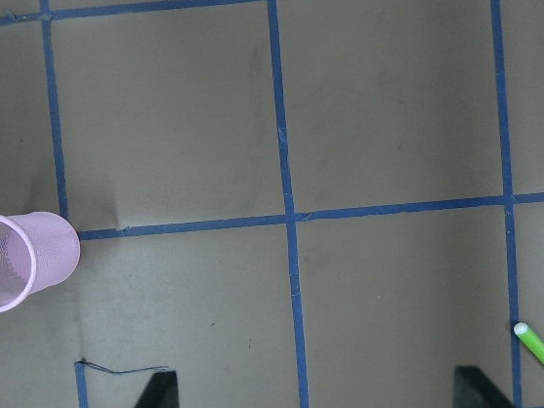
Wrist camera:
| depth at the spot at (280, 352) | 0.50 meters. |
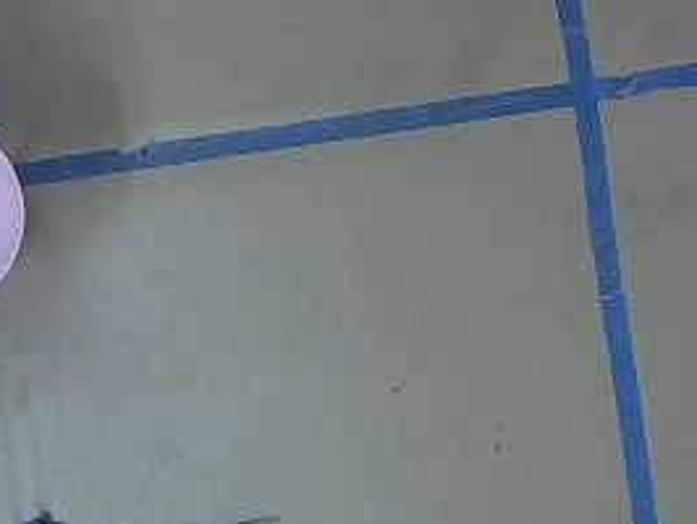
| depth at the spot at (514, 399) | 0.50 meters. |
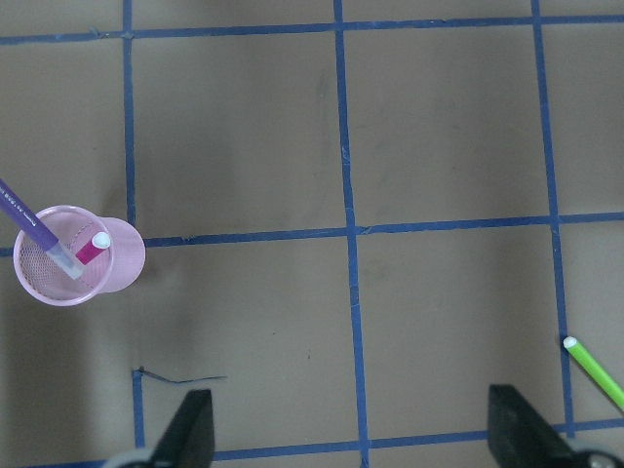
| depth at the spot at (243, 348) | 0.51 meters. |
